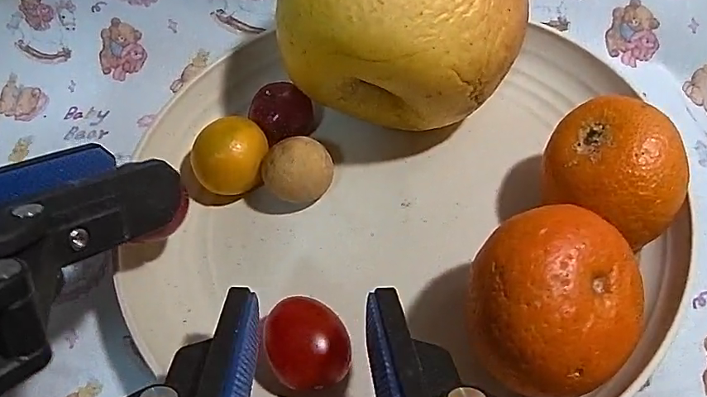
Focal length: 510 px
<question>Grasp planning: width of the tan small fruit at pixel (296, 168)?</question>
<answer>Width-wise, the tan small fruit at pixel (296, 168) comes in at 2.4 cm.</answer>
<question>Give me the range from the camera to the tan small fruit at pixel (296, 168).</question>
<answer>The tan small fruit at pixel (296, 168) is at a depth of 17.2 cm.</answer>
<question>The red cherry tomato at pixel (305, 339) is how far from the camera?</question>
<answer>The image puts the red cherry tomato at pixel (305, 339) at a depth of 13.0 cm.</answer>
